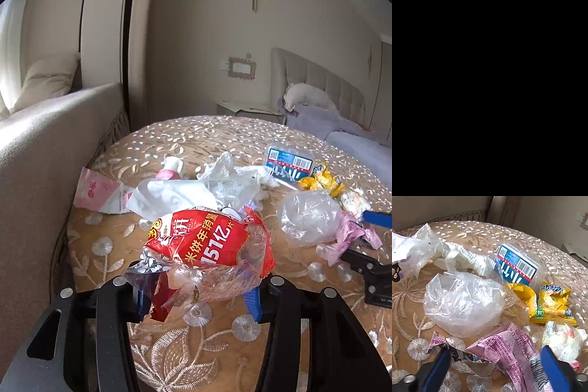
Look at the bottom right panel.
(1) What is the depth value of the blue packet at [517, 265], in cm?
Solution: It's 21.4 centimetres away.
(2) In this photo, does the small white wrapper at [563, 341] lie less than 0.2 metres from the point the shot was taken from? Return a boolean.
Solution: true
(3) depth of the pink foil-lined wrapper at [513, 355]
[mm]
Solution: That's 113 millimetres.
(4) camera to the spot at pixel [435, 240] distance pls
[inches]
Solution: It's 7.4 inches away.
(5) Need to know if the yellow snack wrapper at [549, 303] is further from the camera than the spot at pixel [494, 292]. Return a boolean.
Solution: true
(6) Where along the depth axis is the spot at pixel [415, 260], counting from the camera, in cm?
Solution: That's 15.8 centimetres.
